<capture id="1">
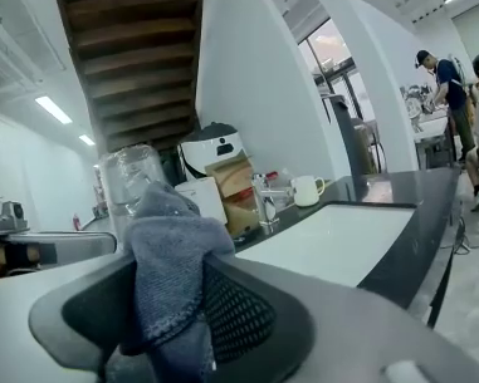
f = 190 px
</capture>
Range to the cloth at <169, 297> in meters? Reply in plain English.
Its depth is about 0.09 meters.
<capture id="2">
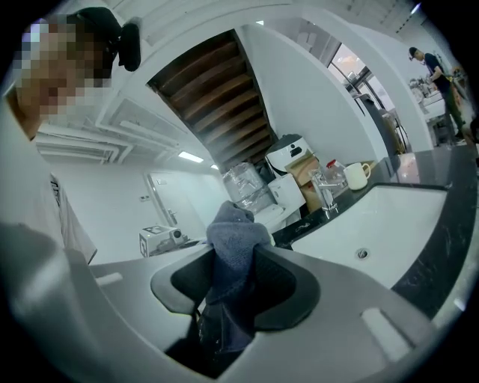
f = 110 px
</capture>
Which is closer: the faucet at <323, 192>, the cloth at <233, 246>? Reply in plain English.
Looks like the cloth.
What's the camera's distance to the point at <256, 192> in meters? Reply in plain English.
I'd estimate 1.43 meters.
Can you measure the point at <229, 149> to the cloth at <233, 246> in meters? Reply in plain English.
~2.34 meters
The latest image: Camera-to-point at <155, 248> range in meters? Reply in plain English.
0.18 meters, roughly.
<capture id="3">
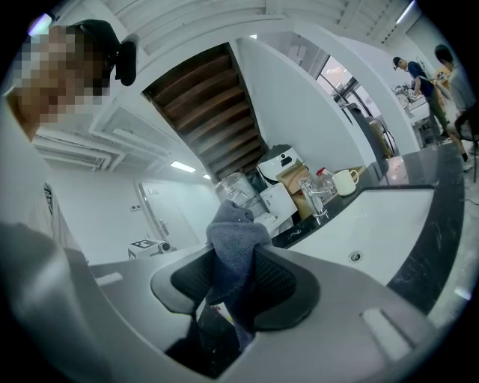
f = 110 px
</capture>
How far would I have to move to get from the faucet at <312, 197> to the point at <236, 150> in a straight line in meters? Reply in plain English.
Around 2.08 meters.
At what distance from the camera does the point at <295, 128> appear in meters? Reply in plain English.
1.16 meters or so.
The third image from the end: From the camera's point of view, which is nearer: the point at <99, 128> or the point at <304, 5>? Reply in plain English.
Going with the point at <99, 128>.
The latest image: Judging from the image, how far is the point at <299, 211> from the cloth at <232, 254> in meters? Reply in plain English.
Just about 1.21 meters.
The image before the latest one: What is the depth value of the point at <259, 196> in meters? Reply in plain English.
Its depth is about 1.42 meters.
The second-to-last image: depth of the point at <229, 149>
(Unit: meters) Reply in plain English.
Roughly 2.26 meters from the viewpoint.
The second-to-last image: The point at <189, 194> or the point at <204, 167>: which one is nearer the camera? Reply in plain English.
The point at <189, 194> is closer to the camera.
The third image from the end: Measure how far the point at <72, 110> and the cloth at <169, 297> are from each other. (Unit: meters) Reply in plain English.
Just about 3.79 meters.
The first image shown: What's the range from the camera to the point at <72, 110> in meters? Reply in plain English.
Somewhere near 2.23 meters.
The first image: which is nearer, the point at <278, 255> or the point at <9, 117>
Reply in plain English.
The point at <278, 255>.
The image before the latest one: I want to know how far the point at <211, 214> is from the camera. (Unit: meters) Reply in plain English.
The point at <211, 214> sits about 3.51 meters away.
